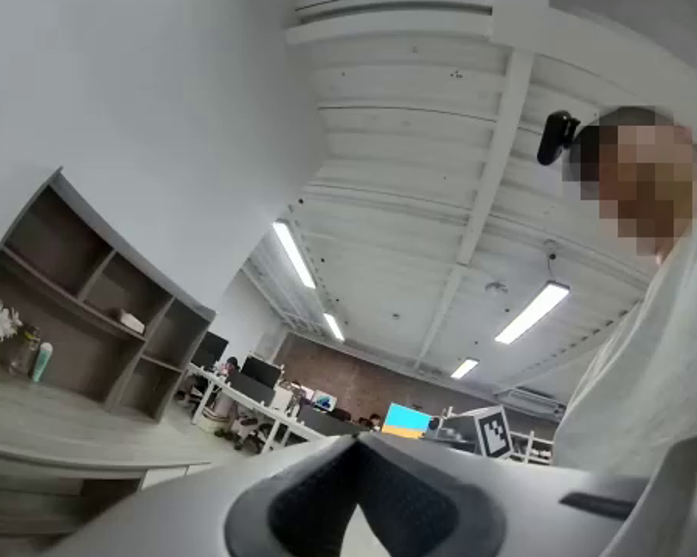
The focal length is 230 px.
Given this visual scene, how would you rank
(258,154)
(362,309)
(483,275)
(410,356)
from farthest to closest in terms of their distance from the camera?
(410,356)
(362,309)
(483,275)
(258,154)

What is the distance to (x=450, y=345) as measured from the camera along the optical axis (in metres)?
4.08

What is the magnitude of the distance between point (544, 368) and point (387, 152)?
13.479 ft

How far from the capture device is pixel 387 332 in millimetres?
4795

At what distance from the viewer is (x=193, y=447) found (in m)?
0.76

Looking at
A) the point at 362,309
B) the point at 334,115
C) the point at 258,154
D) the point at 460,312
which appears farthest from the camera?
the point at 362,309

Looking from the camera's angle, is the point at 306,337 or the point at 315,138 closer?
the point at 315,138

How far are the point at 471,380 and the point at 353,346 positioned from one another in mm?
3029

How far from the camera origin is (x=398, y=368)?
16.242ft

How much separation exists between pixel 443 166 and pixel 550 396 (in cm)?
550.3

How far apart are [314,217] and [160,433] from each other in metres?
2.52

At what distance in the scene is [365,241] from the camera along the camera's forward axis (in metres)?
2.77

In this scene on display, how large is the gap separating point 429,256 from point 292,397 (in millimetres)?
2562

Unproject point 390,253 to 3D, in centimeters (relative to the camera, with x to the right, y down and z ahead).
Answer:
(49.1, -29.7, 276.1)

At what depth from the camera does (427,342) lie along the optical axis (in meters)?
4.09

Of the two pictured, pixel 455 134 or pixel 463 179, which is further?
pixel 463 179

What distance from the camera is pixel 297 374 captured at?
4.88 m

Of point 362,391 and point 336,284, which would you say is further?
point 362,391

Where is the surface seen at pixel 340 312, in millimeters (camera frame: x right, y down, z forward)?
(-160, 707, 4837)

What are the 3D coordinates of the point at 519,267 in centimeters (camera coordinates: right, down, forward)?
(170.3, -16.2, 208.5)

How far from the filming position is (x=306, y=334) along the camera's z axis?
17.221ft

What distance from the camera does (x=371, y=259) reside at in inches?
118.89

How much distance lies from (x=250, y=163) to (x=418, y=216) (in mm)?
1509
